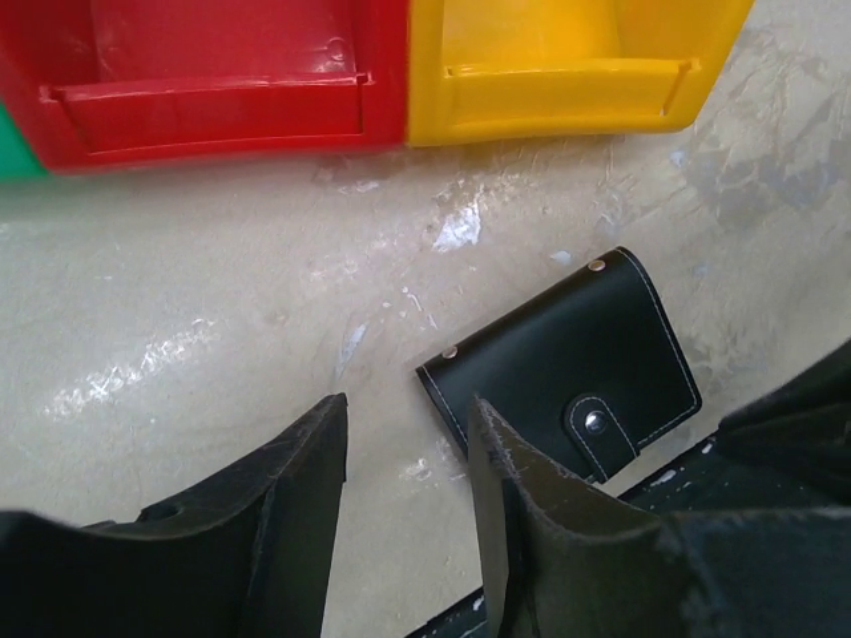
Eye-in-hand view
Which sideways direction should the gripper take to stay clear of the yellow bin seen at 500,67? left
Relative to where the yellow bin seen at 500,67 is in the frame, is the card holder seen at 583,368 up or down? down
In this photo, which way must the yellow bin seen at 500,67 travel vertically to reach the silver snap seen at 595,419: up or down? down
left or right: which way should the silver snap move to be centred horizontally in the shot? left
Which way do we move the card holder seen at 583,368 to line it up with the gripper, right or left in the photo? left
